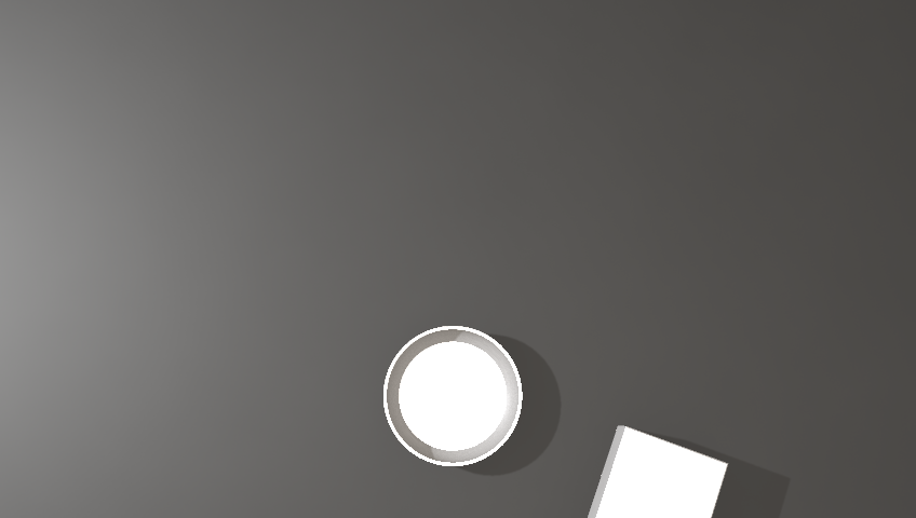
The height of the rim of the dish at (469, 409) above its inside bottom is 10 millimeters.
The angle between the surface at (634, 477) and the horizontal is 0°.
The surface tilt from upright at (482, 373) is 90°.
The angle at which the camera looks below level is 81°.
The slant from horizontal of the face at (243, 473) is 0°.
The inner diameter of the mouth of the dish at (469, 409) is 58 millimeters.
